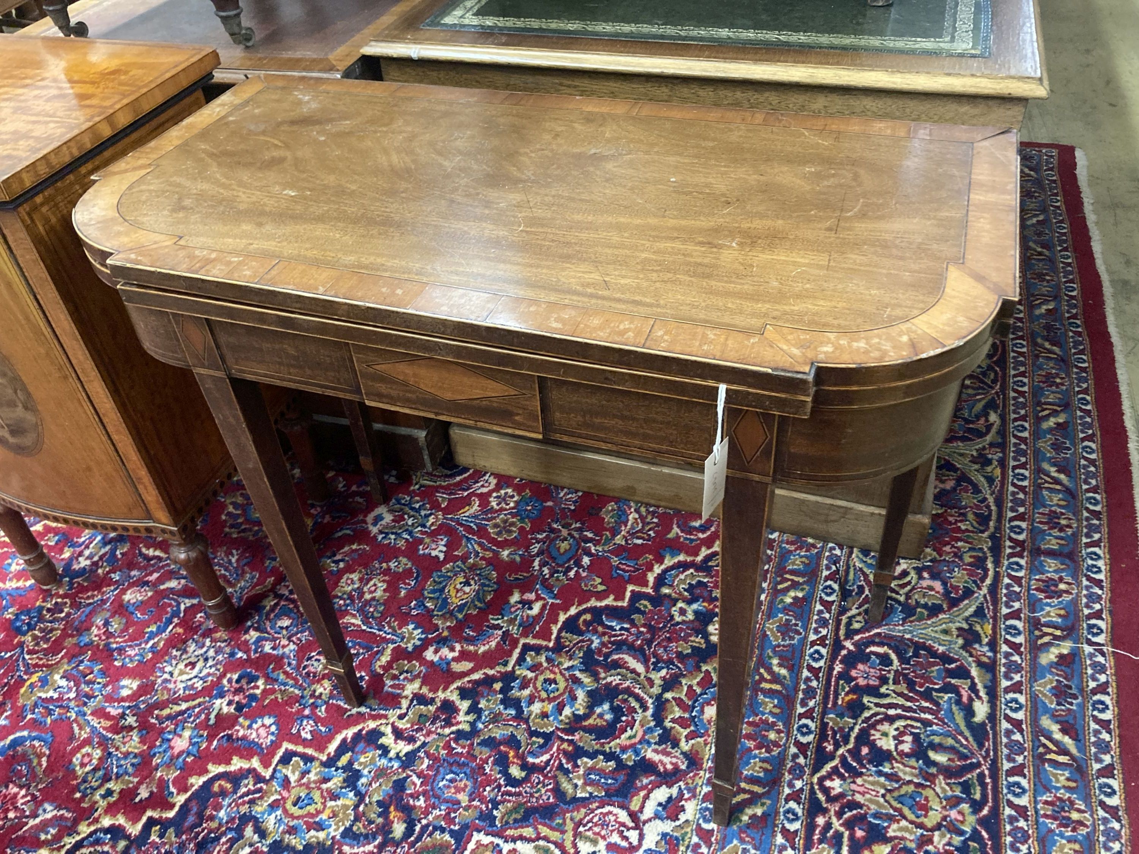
Looking through the camera, the string on tag near [719, 419] is about 1.41 m away.
Relative to the camera, the dark wood furniture leg near [736, 626] sits at a depth of 1.68 m.
The depth of point [1038, 646] is 2.18 m.
Relative to the camera, point [765, 58] is deeper than point [306, 265] by 0.59 m.
